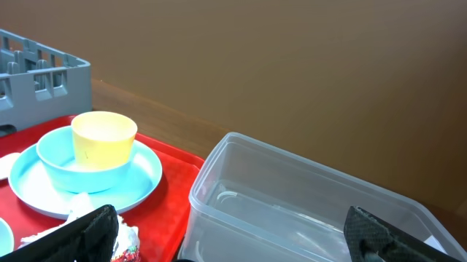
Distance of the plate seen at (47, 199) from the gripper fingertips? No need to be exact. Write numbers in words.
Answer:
Eleven inches.
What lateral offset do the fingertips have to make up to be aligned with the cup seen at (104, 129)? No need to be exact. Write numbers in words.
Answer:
Left by seven inches.
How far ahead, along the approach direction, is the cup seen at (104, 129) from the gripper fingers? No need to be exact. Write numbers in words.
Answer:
Eight inches.
